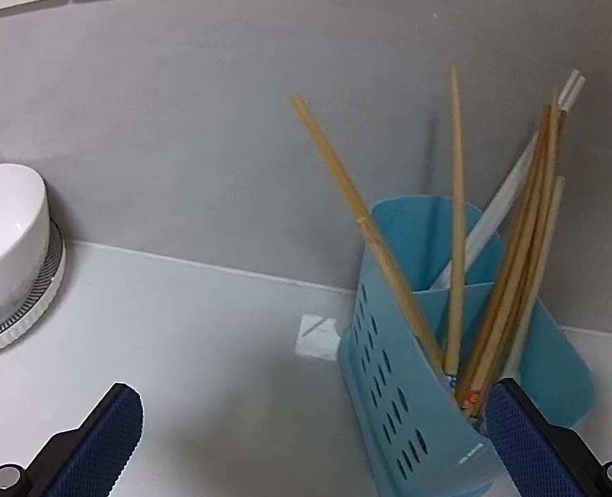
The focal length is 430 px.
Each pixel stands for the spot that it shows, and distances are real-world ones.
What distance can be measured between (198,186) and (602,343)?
15.87 inches

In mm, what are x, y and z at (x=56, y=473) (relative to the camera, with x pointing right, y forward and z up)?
(-49, 65, -43)

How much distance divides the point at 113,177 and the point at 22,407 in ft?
0.660

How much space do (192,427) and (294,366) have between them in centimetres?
8.9

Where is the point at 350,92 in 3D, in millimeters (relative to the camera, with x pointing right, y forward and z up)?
(28, 258, 99)

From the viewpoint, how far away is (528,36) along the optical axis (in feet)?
0.686

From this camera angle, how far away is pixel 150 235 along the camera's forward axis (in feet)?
1.216

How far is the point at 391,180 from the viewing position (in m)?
0.293

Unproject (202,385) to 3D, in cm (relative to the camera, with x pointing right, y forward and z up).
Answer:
(-7.5, 29.3, -9.9)

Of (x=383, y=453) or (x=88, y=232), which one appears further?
(x=88, y=232)

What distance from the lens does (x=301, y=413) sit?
0.932ft

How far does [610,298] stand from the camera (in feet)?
1.056

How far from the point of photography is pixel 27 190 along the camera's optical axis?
1.047 ft

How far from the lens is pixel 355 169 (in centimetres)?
29.3

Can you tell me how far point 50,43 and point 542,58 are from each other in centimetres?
34.0

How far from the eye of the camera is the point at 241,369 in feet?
1.009

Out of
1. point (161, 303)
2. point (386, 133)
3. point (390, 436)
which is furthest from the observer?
point (161, 303)

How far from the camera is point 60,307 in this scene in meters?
0.332

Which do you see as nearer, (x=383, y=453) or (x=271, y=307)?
(x=383, y=453)

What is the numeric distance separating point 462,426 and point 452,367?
0.189 feet

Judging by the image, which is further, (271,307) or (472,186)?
(271,307)

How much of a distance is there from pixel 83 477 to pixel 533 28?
0.288 metres

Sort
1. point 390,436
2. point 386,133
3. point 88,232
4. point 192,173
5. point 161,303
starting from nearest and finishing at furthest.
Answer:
point 390,436 < point 386,133 < point 192,173 < point 161,303 < point 88,232
